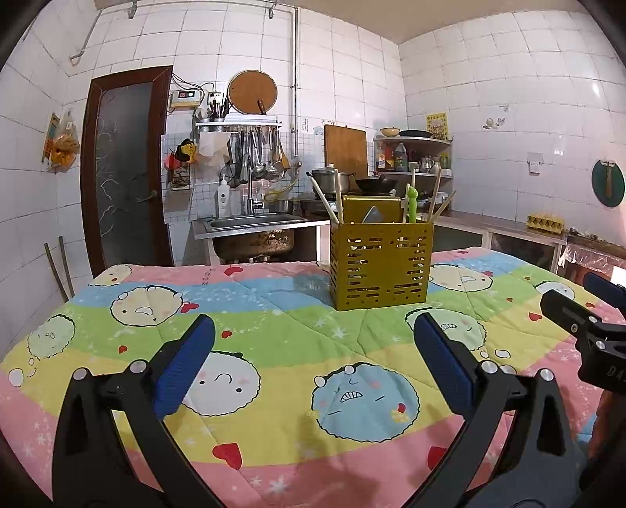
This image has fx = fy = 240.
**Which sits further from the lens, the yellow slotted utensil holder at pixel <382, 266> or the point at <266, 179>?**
the point at <266, 179>

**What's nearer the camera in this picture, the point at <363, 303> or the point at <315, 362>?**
the point at <315, 362>

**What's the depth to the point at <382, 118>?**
approximately 202.9 cm

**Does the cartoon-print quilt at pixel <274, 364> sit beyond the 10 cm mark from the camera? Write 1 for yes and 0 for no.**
1

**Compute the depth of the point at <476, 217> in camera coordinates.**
approximately 153.4 cm

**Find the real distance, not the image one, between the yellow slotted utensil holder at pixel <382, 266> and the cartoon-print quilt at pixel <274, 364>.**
approximately 20.0 cm

